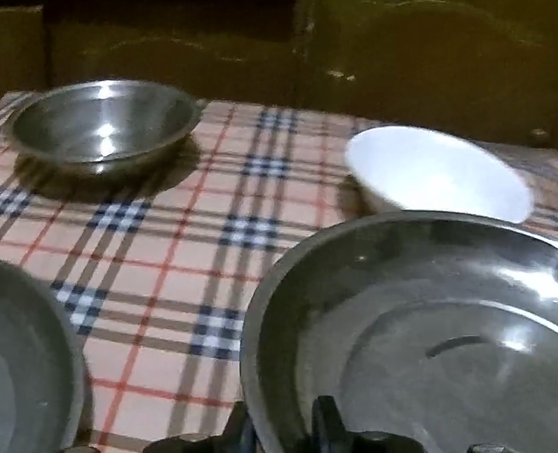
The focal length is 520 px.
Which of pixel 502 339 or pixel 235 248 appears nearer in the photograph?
pixel 502 339

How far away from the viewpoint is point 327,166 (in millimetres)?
469

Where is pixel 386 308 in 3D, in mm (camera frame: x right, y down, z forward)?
(46, 35, 219)

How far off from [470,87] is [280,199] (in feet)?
1.304

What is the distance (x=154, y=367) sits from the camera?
27.2 centimetres

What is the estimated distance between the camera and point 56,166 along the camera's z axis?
1.239 ft

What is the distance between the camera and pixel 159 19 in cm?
67.3

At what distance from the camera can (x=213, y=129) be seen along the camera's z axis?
512 millimetres

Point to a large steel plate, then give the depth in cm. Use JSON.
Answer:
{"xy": [484, 370], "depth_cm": 20.4}

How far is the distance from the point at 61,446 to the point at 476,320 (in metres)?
0.195

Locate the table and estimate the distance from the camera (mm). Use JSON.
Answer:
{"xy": [176, 237], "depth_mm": 366}

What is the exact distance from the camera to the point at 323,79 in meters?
0.695

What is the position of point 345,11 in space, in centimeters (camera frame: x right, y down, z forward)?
(8.5, -28.3, 64.1)

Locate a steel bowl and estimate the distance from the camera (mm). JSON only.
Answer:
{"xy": [102, 128], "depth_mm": 452}

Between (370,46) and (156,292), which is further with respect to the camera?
(370,46)

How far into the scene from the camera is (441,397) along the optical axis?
0.630 feet

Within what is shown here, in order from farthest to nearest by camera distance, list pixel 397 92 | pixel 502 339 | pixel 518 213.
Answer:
pixel 397 92
pixel 518 213
pixel 502 339

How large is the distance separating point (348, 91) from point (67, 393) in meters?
0.574

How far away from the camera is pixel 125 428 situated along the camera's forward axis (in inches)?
9.39

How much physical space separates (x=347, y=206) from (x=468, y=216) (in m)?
0.186
